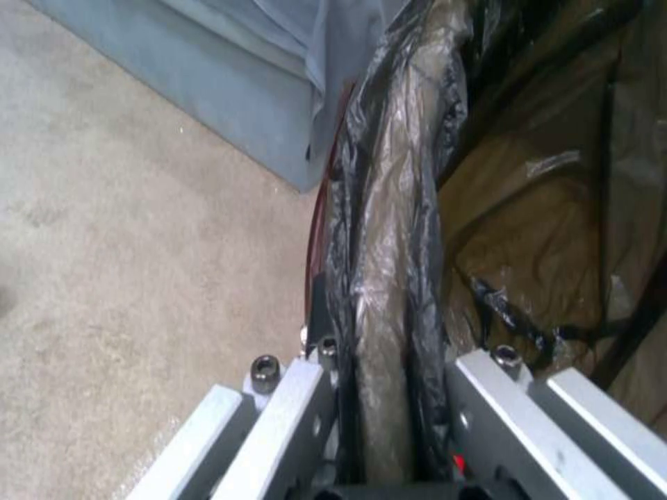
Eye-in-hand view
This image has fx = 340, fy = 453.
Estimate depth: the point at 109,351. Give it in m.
0.415 m.

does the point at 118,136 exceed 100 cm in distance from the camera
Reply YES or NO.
NO.

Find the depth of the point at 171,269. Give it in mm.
489 mm.

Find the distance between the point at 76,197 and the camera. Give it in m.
0.532 m.

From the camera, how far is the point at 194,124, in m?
0.670 m.

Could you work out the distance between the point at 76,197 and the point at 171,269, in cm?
19.8 cm.

